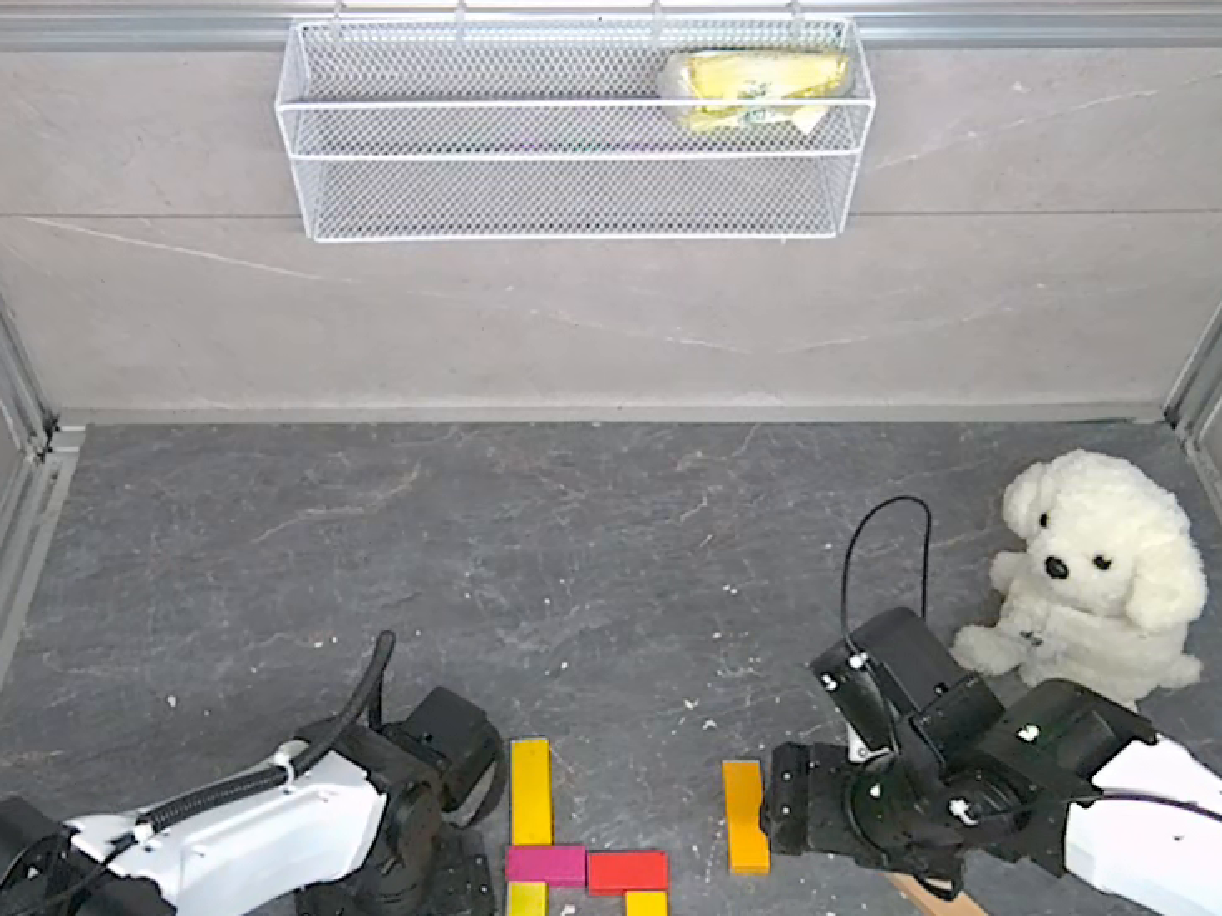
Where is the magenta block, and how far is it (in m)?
(564, 861), 0.926 m
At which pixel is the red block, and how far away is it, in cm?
(611, 873), 91.9 cm
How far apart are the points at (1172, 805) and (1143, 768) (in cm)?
2.5
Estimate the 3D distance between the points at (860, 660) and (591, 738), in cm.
40.2
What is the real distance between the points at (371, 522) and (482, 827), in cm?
33.4
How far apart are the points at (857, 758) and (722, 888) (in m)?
0.231
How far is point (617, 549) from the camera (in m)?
1.131
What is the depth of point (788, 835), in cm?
74.2
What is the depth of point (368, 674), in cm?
71.1
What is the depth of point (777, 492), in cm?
117.4
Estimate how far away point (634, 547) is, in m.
1.130
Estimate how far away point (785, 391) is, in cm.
125.5
